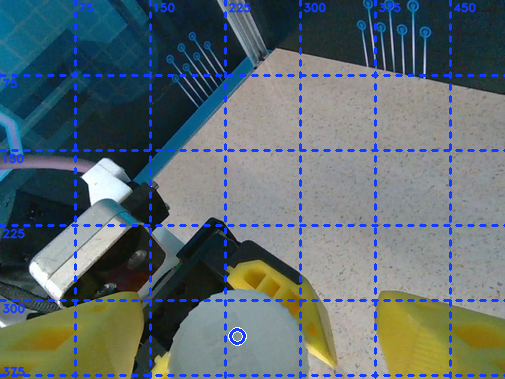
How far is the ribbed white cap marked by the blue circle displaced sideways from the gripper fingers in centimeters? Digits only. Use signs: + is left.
+0.6
